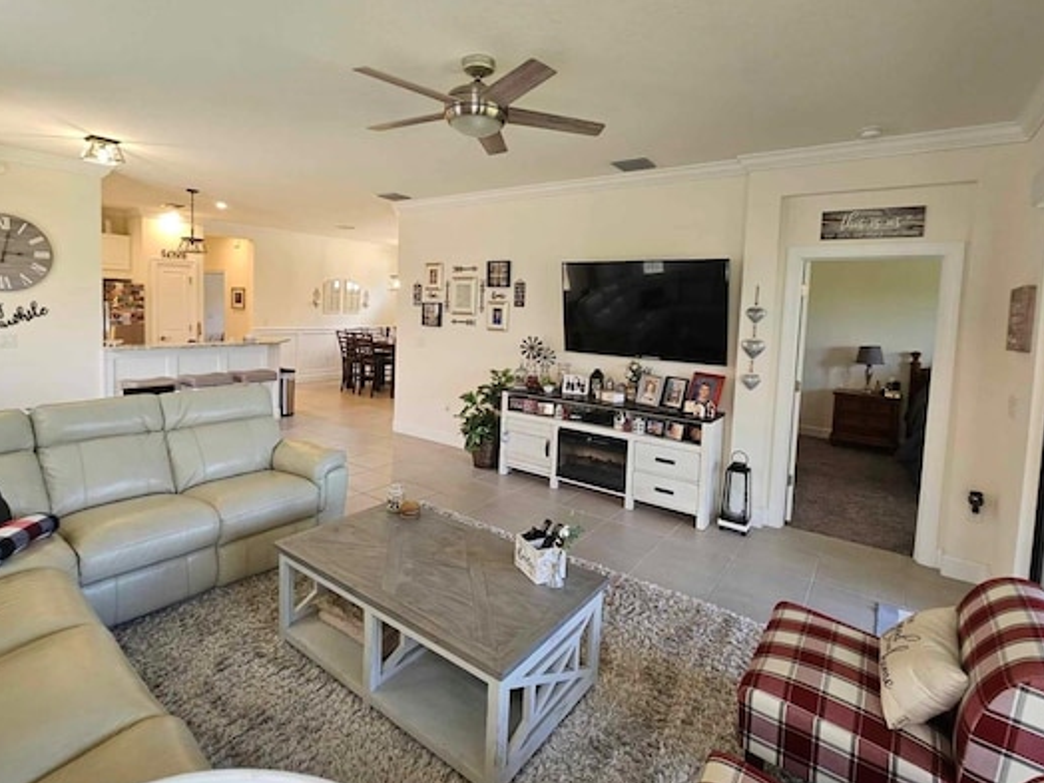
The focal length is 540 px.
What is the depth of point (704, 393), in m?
4.127
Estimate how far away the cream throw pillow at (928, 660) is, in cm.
152.2
